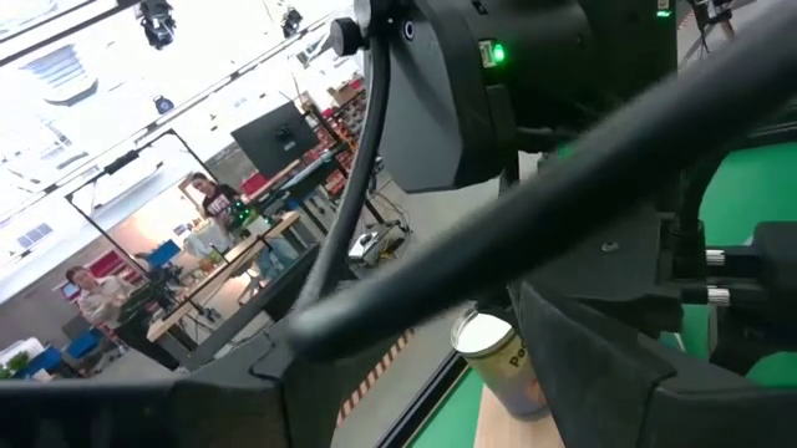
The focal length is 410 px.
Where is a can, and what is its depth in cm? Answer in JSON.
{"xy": [488, 342], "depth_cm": 34.5}
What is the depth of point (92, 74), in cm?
354.3
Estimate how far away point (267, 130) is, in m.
2.83
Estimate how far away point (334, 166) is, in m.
3.33
